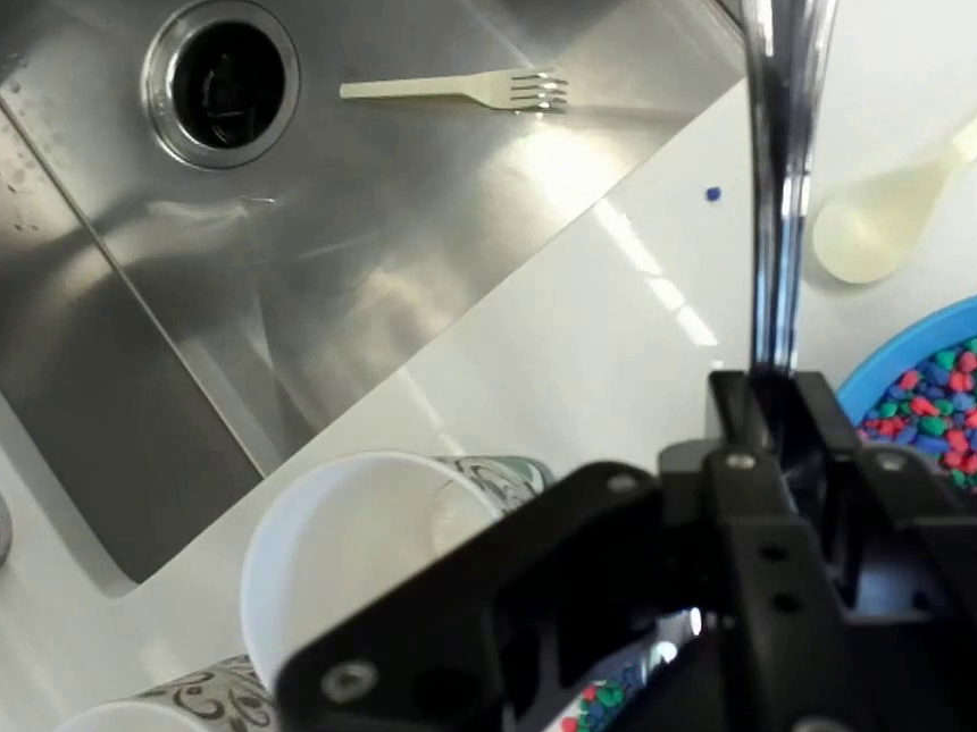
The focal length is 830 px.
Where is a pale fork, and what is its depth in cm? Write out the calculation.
Position in the image: (448, 87)
Edges: (340, 90), (567, 90)
Span in pixels = 567 - 340 = 227 px
Actual span ≈ 15.2 cm
Distance from the camera = focal length · actual span / span in pixels = 830 · 15.2 / 227 = 55.6 cm
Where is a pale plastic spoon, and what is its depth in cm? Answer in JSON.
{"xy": [881, 224], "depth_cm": 31.4}
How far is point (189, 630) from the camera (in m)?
0.378
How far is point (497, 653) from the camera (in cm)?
9.2
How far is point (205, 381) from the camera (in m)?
0.563
